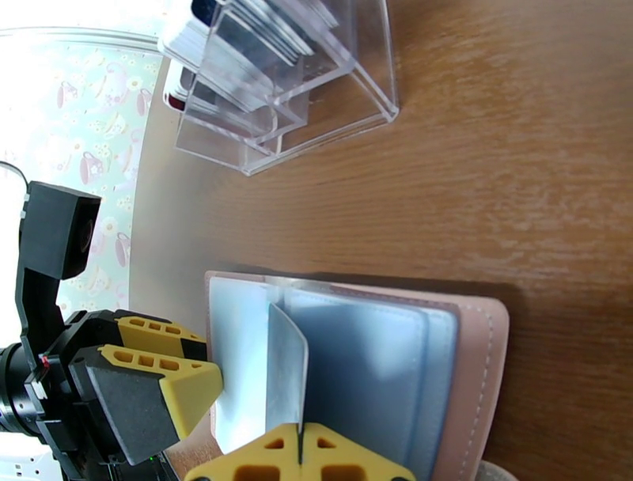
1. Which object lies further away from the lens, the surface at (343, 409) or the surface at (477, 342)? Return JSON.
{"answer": "surface at (343, 409)"}
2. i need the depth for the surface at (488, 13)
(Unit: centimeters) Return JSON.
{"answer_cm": 6.2}
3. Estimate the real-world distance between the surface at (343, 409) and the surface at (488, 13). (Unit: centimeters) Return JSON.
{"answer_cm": 13.1}
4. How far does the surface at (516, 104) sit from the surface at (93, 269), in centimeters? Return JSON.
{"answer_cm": 69.4}
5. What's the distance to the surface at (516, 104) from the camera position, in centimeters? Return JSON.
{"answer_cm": 6.2}
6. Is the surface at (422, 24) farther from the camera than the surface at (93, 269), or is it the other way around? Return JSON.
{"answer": "surface at (93, 269)"}
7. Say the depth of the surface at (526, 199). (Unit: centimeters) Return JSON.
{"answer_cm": 6.3}
